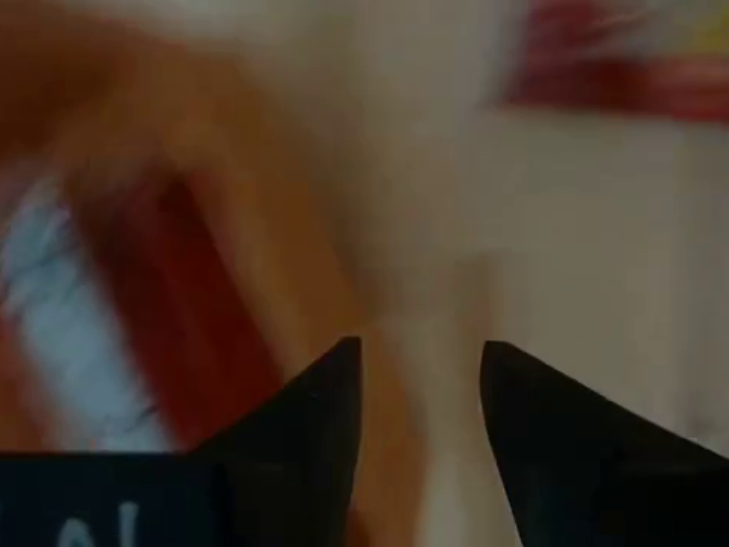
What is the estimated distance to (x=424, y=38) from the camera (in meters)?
0.17

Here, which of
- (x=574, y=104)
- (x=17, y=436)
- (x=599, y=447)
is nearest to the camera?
(x=599, y=447)

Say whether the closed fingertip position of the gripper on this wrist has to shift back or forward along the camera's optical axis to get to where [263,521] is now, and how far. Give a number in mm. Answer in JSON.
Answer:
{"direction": "back", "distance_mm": 67}

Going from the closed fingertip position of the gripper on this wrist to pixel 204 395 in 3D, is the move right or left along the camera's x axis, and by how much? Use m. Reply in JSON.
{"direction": "left", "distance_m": 0.072}

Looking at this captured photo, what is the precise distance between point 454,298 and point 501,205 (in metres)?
0.04

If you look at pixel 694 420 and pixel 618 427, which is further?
pixel 694 420

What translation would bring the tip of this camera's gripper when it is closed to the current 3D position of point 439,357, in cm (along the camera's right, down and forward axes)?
(1.8, 1.6, 10.0)

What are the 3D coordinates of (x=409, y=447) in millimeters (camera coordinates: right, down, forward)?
(20, 78, 218)

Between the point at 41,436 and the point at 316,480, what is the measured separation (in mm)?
184

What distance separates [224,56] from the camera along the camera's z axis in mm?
198

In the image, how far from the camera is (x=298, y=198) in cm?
20.0

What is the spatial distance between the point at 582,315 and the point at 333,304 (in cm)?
9.7

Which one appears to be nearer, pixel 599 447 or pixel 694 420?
pixel 599 447

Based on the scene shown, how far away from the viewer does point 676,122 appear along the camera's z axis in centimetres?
15.0

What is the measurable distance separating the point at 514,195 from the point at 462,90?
41mm

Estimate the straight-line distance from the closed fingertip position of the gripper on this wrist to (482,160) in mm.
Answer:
95

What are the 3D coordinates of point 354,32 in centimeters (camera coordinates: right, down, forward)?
(-0.3, -8.7, 17.7)

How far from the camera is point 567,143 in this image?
0.538ft

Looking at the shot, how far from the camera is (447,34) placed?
16.6 centimetres

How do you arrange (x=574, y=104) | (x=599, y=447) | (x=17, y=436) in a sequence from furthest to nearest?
(x=17, y=436) → (x=574, y=104) → (x=599, y=447)

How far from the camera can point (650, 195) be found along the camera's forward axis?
160mm

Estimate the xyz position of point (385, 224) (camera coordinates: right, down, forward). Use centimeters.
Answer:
(0.8, -2.0, 19.8)

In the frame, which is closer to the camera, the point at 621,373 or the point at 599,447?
the point at 599,447

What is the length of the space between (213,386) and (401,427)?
0.08m

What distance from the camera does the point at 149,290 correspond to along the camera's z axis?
0.583ft

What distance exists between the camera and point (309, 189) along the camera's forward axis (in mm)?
204

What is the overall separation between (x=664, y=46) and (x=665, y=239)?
6.1 centimetres
